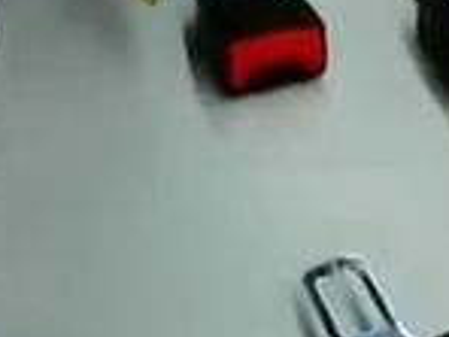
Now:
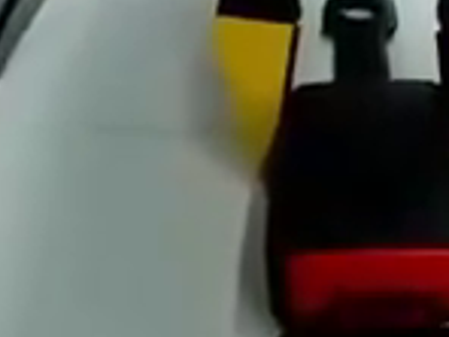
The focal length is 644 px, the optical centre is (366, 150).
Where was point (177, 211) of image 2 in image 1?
[134, 61]
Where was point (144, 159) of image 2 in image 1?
[106, 42]
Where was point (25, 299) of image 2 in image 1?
[52, 116]
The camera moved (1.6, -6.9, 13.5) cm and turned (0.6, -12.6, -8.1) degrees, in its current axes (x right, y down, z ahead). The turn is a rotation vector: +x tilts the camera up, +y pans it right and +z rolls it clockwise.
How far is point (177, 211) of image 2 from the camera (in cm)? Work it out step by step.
Same point in image 1: (134, 61)
Lens distortion: too large to triangulate
Estimated depth ≈ 18.1 cm
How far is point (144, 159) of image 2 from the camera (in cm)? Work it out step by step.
Same point in image 1: (106, 42)
Lens distortion: too large to triangulate
Estimated depth ≈ 19.5 cm
